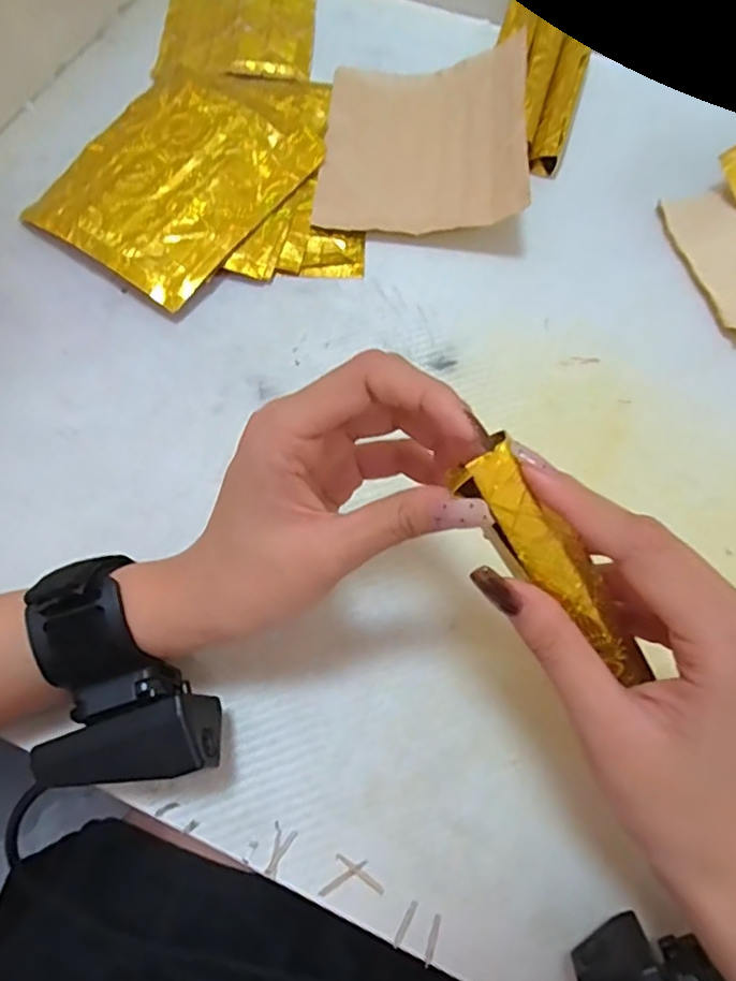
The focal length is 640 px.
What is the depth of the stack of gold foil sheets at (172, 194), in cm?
39.8
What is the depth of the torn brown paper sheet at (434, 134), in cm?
40.9
